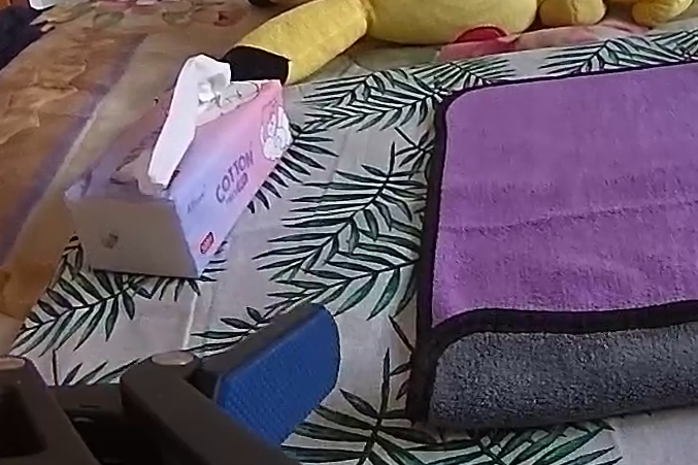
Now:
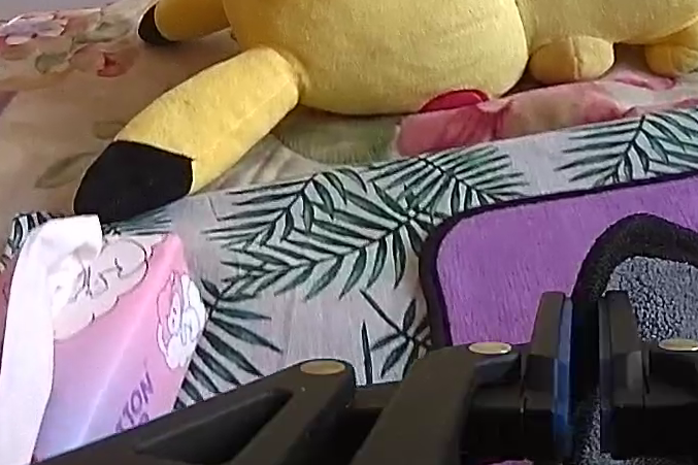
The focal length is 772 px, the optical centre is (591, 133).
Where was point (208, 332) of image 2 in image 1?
[291, 149]
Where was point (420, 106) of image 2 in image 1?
[455, 38]
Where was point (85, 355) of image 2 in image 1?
[214, 130]
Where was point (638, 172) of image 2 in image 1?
[595, 68]
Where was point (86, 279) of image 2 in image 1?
[217, 100]
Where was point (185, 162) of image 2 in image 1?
[284, 61]
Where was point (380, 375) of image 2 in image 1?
[399, 167]
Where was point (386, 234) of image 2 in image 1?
[416, 101]
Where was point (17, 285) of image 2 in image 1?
[181, 79]
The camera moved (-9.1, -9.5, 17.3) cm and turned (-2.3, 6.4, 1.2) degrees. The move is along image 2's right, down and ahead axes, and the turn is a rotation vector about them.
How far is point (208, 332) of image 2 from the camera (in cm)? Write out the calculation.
In image 1: (291, 149)
Lens distortion: too large to triangulate
Estimated depth ~ 31.5 cm
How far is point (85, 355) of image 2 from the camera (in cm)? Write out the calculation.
In image 1: (214, 130)
Lens distortion: too large to triangulate
Estimated depth ~ 22.8 cm
